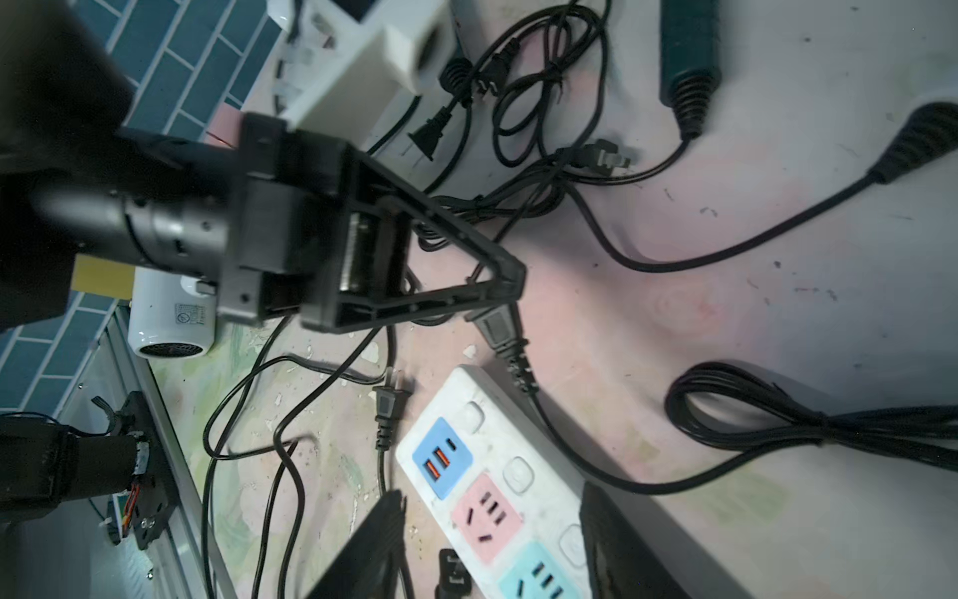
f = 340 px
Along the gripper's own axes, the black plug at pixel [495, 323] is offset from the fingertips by zero centimetres right, one centimetre up and seven centimetres forward.
